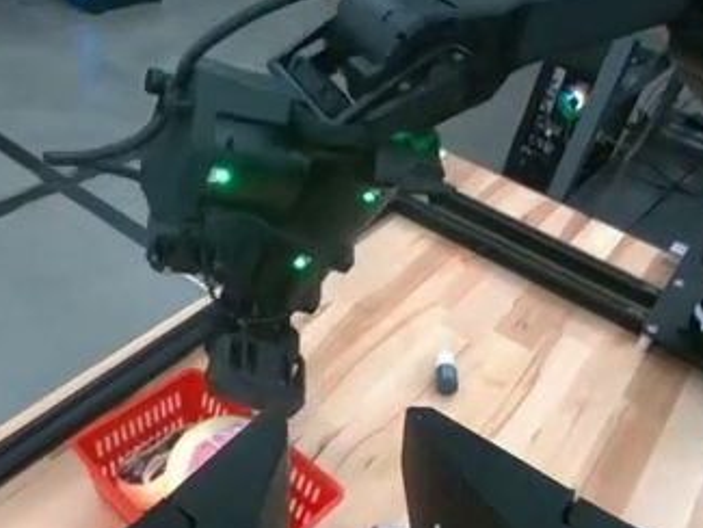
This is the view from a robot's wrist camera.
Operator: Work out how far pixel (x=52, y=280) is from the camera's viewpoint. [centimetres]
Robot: 189.8 cm
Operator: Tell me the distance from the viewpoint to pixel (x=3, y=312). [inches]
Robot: 69.2 in
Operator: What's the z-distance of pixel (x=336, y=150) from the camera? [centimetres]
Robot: 35.1 cm
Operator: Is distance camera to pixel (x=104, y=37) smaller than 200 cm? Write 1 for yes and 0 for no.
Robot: 0
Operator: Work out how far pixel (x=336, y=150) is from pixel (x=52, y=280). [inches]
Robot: 69.2 in
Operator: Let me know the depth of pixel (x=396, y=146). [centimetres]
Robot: 36.1 cm
